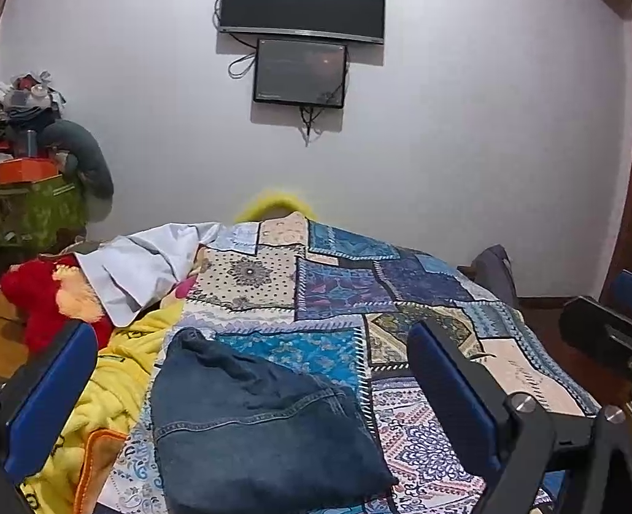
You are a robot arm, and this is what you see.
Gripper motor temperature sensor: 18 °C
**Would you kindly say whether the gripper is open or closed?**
The gripper is open.

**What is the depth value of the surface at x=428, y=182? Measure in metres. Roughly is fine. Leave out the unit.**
1.8

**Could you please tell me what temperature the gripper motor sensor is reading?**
The gripper motor temperature sensor reads 18 °C.

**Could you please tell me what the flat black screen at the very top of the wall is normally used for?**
Watching videos or shows

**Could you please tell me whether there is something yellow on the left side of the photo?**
Yes, there is.

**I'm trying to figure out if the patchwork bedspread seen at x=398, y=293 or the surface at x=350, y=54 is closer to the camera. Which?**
patchwork bedspread seen at x=398, y=293

